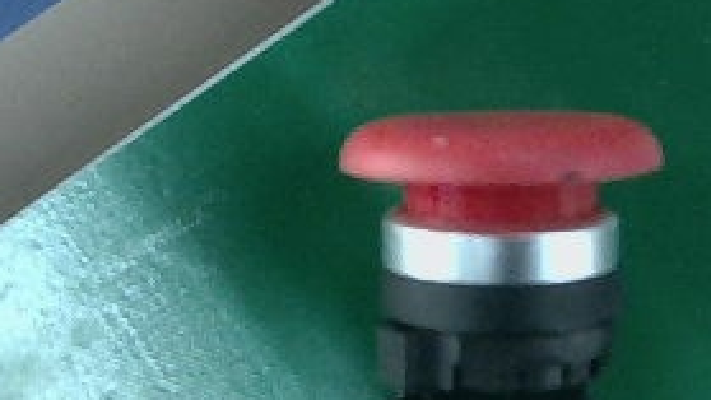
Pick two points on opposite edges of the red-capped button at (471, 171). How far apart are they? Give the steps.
Real size ~ 3.8 cm
Edges: (345, 171), (648, 171)
Size in pixels = 648 - 345 = 303 px
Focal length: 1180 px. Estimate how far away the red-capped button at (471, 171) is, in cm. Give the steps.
Distance = focal length * real size / size in pixels = 1180 * 3.8 / 303 = 14.8 cm
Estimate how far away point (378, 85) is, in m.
0.17
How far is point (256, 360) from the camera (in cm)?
17.5
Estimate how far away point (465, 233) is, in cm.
13.8
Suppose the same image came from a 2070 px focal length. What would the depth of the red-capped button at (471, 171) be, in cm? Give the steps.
Distance = focal length * real size / size in pixels = 2070 * 3.8 / 303 = 26.0 cm
